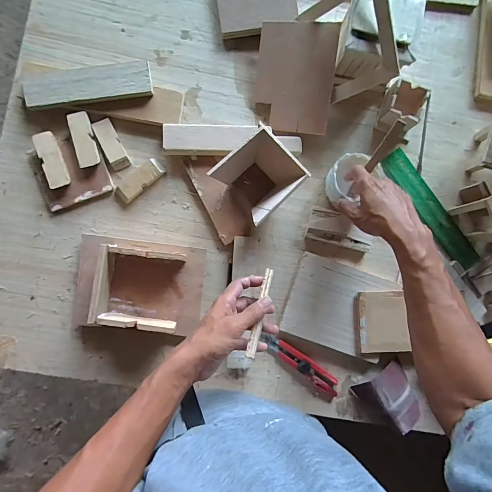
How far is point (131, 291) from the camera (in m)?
0.479
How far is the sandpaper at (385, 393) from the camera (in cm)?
55.4
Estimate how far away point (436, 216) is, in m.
0.590
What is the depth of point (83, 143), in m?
0.530
